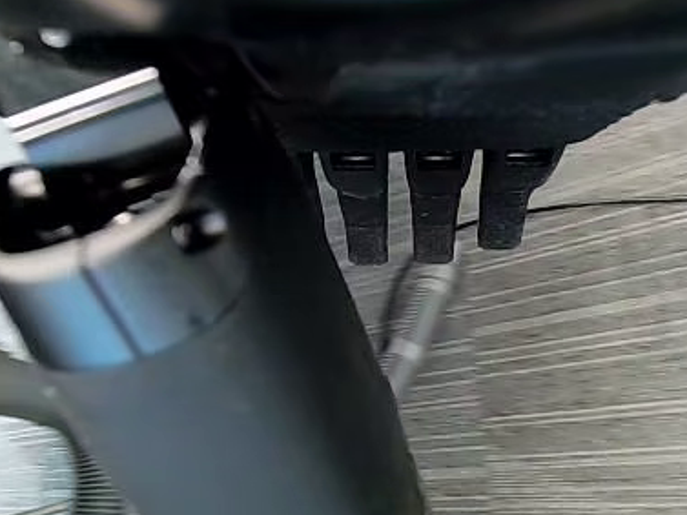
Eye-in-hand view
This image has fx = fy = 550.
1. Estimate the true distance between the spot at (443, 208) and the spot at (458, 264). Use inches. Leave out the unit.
22.6
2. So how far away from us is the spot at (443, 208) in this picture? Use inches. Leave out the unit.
6.0
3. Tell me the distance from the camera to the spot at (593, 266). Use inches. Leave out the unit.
23.9
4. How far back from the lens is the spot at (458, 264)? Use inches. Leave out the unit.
28.1
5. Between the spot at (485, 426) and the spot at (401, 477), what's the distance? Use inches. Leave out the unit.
23.7
